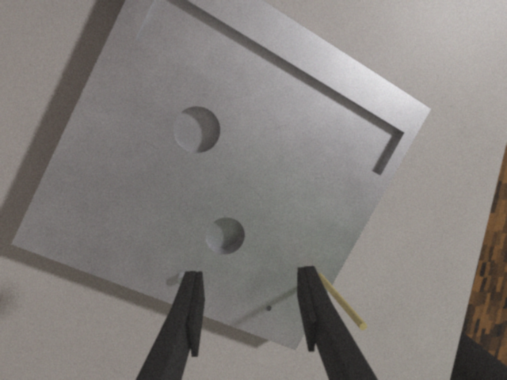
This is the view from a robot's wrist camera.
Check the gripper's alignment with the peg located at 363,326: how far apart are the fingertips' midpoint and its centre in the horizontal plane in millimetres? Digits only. 92
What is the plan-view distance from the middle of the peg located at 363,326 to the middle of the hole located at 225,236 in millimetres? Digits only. 74
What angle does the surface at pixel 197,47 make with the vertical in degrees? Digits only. 90
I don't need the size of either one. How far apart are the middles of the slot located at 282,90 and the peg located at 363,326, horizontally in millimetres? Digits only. 128
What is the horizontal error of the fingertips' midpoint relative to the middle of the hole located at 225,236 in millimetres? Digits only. 25
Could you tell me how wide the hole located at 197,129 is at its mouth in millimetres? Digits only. 28
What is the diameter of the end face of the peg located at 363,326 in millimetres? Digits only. 4
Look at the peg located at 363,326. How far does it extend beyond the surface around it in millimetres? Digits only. 65
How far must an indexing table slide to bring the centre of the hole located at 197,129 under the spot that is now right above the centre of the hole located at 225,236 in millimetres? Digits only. 70
